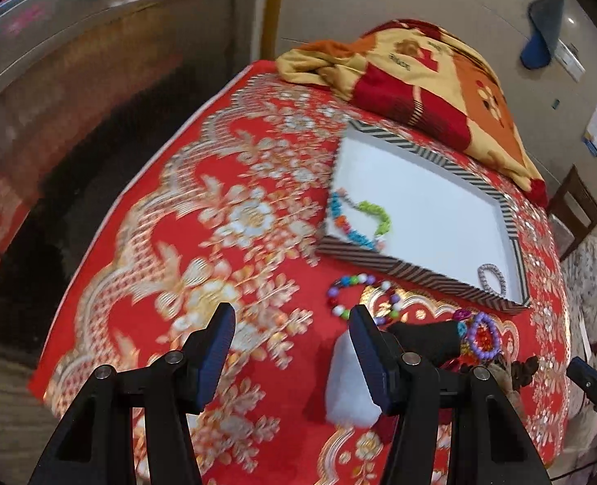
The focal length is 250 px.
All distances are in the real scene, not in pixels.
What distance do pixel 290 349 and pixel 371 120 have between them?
1.376ft

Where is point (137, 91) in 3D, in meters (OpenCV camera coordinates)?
(-0.273, -0.263, 0.313)

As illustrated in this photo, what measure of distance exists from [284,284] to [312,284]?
2.8 centimetres

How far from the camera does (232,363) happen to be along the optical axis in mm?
195

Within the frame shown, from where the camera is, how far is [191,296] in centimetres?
21.7

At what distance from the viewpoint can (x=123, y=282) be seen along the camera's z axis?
20.8 centimetres

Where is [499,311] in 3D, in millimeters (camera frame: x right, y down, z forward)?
(290, 96, 268)

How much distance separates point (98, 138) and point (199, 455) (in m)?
0.43

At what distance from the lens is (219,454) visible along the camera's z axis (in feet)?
0.49

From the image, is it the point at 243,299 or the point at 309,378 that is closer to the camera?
the point at 309,378

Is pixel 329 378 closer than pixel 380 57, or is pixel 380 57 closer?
pixel 329 378

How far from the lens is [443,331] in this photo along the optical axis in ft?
0.68

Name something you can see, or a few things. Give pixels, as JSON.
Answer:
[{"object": "multi-colour bead bracelet", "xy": [362, 295]}, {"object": "purple bead bracelet", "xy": [484, 343]}, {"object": "silver bracelet", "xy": [492, 278]}, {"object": "colourful chip bracelet", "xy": [359, 224]}]

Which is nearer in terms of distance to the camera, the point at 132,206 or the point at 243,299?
the point at 243,299

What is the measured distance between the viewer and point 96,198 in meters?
0.31

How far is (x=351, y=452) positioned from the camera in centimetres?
16.6

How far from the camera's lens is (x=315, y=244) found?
0.876ft

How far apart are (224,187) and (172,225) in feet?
0.25
